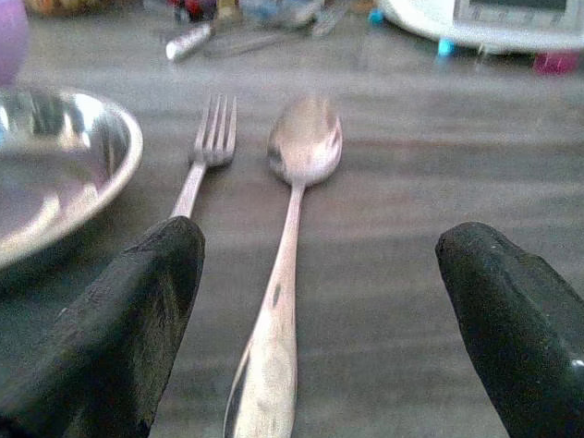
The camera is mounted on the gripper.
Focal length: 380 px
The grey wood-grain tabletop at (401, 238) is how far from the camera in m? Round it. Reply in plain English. Measured from the camera, the grey wood-grain tabletop at (401, 238) is 0.16 metres away.
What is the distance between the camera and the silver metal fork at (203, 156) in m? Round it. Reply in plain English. Relative to the camera, the silver metal fork at (203, 156) sits at a depth of 0.19 metres.
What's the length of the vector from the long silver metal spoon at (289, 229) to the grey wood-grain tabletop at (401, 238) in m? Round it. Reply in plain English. The grey wood-grain tabletop at (401, 238) lies at a distance from the long silver metal spoon at (289, 229) of about 0.05 metres.
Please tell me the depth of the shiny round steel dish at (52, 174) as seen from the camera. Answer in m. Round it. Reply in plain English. The range from the camera to the shiny round steel dish at (52, 174) is 0.17 metres.
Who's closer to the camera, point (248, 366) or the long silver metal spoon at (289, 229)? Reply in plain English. In this photo, of point (248, 366) and the long silver metal spoon at (289, 229), the one closer to the camera is point (248, 366).
